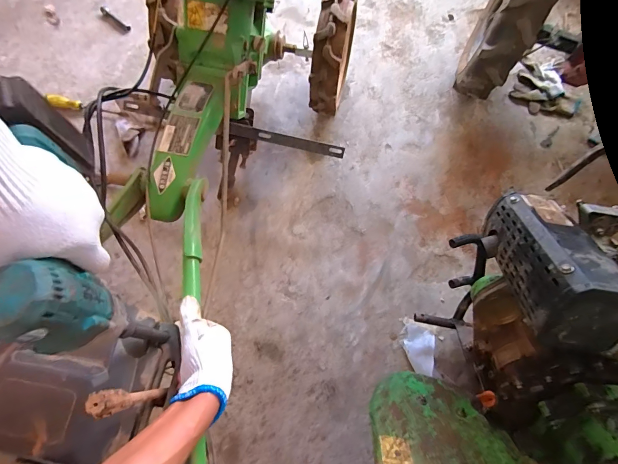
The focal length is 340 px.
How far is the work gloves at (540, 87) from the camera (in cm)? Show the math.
Edges: (516, 78), (581, 102)
Physical size ≈ 22.2 cm
Size in pixels = √((581 − 516)² + (102 − 78)²) = 69 px
Distance from the camera = focal length × physical size / size in pixels = 340 × 22.2 / 69 = 109.4 cm
